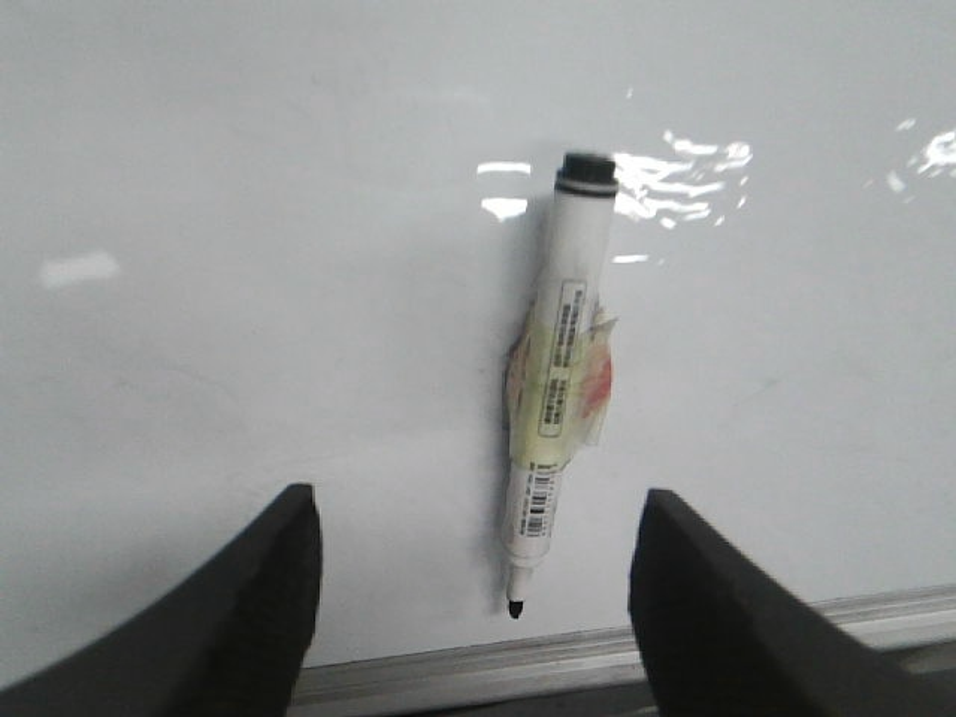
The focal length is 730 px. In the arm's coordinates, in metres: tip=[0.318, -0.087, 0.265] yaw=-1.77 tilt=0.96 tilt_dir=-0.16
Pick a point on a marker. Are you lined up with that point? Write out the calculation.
Marker: pixel (559, 365)
Spot straight below the gripper: (487, 694)
Gap right in the picture ~ 0.019 m
Gap up in the picture ~ 0.061 m
Picture right, in the arm's axes = (cos(yaw), sin(yaw)) = (cos(-1.77), sin(-1.77)) = (-0.198, -0.980)
Picture up, in the arm's axes = (-sin(yaw), cos(yaw)) = (0.980, -0.198)
Move = gap right * picture right + gap up * picture up = 0.019 * (-0.198, -0.980) + 0.061 * (0.980, -0.198) = (0.056, -0.031) m
Target = tip + move = (0.318, -0.087) + (0.056, -0.031) = (0.374, -0.118) m
Length of the move = sqrt(0.056**2 + (-0.031)**2) = 0.064 m
Lined up (within 0.02 m)? 0.064 >= 0.02, so no
